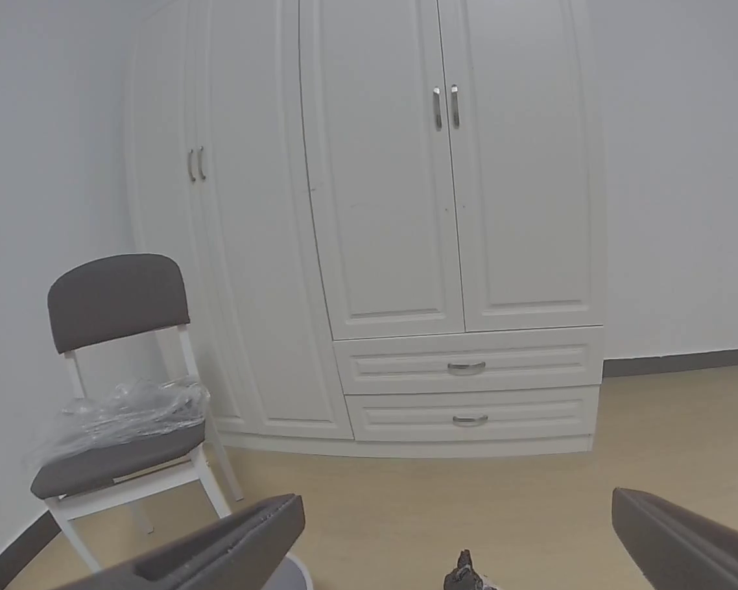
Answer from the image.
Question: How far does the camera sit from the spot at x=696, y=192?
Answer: 100 centimeters

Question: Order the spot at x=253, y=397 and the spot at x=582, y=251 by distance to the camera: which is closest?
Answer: the spot at x=582, y=251

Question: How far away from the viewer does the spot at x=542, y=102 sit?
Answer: 72 centimeters

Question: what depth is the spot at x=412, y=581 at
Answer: 60 centimeters

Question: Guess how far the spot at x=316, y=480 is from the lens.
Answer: 104 centimeters

